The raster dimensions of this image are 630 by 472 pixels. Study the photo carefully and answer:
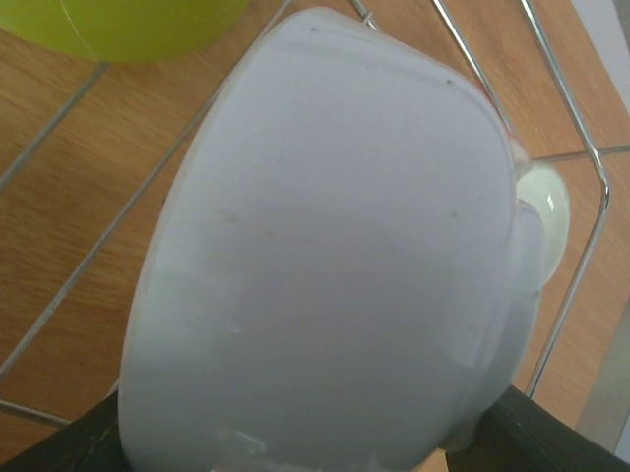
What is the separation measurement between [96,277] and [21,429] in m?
0.059

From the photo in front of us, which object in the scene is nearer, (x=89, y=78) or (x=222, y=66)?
(x=89, y=78)

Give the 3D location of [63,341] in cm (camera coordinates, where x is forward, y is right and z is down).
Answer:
(14.2, -9.2, 4.0)

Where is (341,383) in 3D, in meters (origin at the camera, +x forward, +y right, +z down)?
(0.057, 0.004, 0.022)

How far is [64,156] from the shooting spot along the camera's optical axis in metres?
0.136

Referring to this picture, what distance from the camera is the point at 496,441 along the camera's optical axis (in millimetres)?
68

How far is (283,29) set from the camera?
61 mm

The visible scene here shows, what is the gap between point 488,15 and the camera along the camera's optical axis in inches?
9.64

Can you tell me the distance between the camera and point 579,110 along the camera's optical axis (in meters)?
0.318

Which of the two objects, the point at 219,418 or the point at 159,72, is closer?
the point at 219,418

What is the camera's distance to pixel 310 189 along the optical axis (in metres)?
0.053

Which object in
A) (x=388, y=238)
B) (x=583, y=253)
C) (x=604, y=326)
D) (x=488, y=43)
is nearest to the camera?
(x=388, y=238)

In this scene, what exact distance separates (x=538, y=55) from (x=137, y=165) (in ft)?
0.940

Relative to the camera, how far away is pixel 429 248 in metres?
0.056

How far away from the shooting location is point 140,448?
0.061 meters

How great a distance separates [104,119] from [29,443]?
12.2cm

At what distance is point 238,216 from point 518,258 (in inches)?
1.74

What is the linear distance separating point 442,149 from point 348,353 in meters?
0.034

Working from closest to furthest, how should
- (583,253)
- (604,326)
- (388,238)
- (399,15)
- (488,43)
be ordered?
(388,238), (399,15), (488,43), (583,253), (604,326)

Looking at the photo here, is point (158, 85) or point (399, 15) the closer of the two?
point (158, 85)

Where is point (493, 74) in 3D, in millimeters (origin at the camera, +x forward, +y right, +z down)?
(254, 120, -105)

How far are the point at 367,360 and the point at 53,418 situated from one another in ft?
0.476

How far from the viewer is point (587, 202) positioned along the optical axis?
344 millimetres
